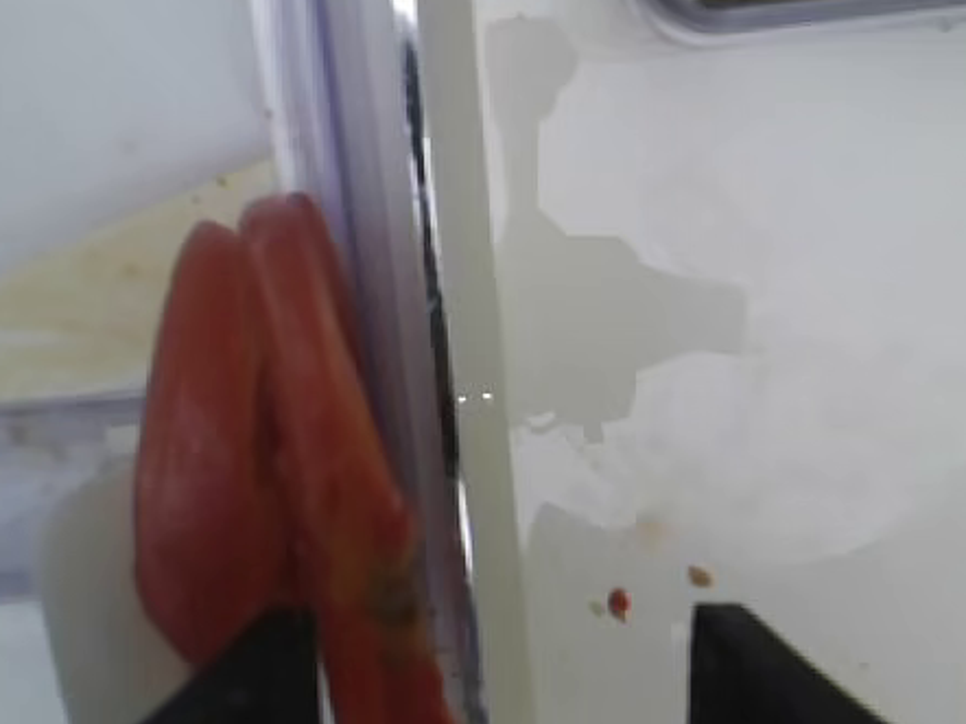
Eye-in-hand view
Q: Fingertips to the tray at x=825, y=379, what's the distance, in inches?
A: 3.5 inches
